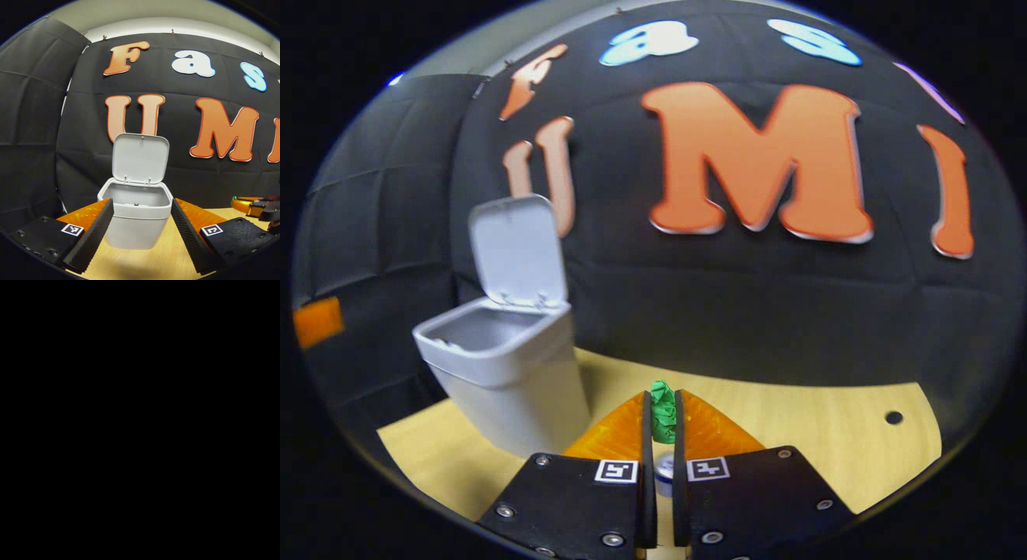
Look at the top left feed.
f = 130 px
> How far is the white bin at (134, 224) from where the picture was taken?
Its depth is about 0.294 meters.
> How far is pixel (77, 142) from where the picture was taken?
Its depth is about 0.685 meters.
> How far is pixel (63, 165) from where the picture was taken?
Its depth is about 0.684 meters.
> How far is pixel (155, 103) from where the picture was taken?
Its depth is about 0.602 meters.
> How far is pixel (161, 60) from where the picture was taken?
Its depth is about 0.613 meters.
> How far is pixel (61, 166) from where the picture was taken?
Its depth is about 0.682 meters.
